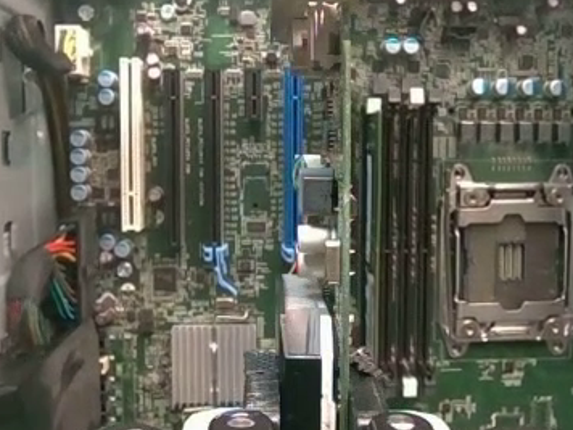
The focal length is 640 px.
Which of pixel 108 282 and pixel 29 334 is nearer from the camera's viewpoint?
pixel 29 334

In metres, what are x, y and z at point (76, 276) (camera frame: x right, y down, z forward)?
(-0.101, 0.029, 0.305)

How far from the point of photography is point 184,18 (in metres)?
0.318

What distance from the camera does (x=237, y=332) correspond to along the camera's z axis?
0.333 metres

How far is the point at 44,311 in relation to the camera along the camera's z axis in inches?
10.74

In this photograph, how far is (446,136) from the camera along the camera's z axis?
0.331m

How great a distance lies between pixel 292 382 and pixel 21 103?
212mm

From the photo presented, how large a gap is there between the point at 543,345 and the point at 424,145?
127 millimetres

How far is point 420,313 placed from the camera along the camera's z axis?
337mm

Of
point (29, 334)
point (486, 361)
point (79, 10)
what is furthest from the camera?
point (486, 361)

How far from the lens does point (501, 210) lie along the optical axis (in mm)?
332

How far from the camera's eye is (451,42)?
1.068ft

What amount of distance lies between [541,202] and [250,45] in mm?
173

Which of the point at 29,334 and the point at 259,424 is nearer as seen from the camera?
the point at 259,424

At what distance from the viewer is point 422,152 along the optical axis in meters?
0.325

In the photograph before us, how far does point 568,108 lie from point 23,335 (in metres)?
0.287

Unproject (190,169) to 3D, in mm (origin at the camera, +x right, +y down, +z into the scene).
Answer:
(-49, -24, 326)

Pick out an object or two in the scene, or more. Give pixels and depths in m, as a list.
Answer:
- gpu (311, 403): 0.122 m
- processor socket (507, 260): 0.338 m
